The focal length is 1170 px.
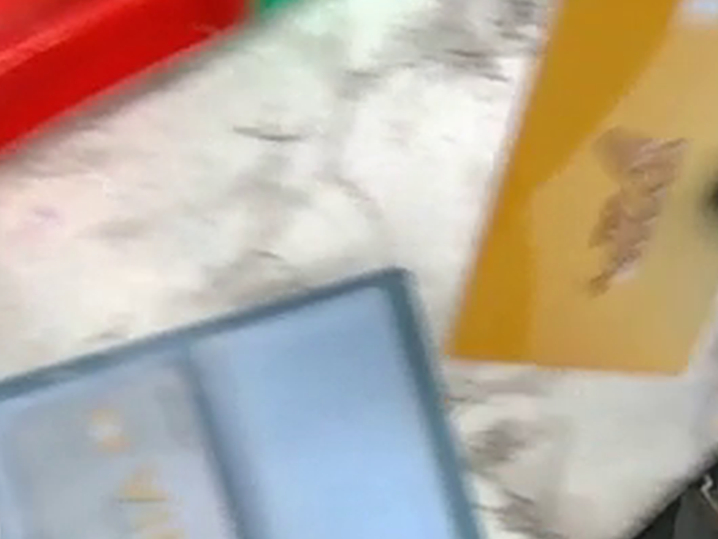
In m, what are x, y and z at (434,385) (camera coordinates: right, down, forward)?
(0.024, 0.036, 0.361)

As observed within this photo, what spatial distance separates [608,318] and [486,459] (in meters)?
0.20

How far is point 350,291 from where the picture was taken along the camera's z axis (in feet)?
1.16

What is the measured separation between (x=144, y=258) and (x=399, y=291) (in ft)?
0.25

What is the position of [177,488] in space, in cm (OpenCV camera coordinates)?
(-5.0, 6.1, 32.0)

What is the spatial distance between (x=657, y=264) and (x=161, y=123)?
18.0 cm

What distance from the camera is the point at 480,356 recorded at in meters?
0.22

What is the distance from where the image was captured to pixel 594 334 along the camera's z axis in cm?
22.4

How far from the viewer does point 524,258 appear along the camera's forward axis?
0.698ft

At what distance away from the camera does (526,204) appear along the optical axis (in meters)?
0.21

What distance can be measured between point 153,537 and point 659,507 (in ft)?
0.77

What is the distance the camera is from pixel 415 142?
0.42 metres

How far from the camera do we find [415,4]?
1.410 ft

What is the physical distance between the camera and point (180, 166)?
354mm

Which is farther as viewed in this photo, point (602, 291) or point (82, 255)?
point (82, 255)

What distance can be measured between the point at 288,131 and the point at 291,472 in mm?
112

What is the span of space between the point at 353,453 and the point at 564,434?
122 millimetres

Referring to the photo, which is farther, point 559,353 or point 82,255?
point 82,255

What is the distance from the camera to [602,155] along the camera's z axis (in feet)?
0.67

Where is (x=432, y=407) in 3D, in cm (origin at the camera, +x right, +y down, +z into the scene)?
(2.3, 4.3, 35.9)
